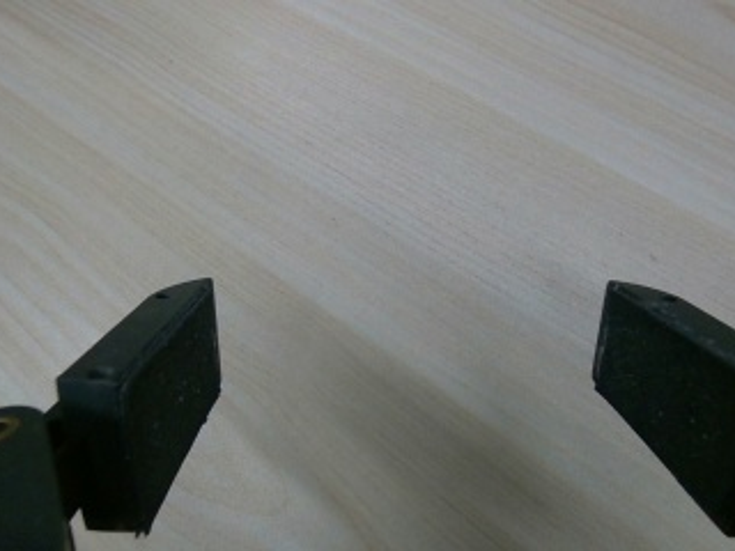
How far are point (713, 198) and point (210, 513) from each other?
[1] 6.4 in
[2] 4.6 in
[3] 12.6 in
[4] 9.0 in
1
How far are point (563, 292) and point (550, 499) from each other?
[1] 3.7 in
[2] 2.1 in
2
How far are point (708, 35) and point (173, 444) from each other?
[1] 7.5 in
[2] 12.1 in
1
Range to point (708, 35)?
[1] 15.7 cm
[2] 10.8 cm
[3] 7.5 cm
1
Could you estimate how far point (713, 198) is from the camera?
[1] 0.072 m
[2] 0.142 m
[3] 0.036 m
2
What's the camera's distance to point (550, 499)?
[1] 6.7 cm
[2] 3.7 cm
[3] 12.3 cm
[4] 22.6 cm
3
